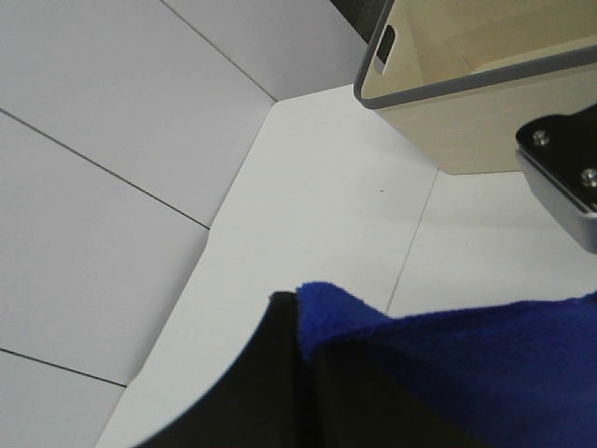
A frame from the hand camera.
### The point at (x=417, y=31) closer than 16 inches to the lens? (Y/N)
N

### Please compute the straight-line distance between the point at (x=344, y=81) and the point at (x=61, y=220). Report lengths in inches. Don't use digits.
thirty-seven inches

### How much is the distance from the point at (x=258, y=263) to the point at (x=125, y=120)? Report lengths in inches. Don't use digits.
seventeen inches

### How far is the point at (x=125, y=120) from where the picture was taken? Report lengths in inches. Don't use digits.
forty-one inches

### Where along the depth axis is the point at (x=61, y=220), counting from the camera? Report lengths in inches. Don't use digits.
thirty-seven inches

